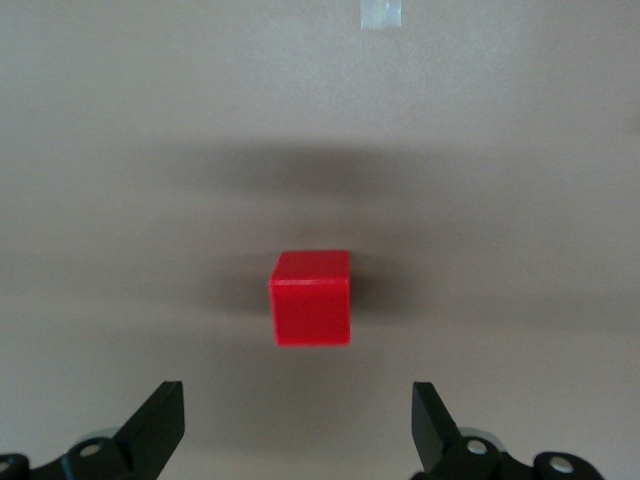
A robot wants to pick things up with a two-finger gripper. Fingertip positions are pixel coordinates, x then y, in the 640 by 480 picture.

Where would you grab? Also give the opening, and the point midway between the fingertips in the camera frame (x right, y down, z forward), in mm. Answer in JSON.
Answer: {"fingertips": [[263, 292], [363, 292]], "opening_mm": 69, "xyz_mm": [-7, 33, 268]}

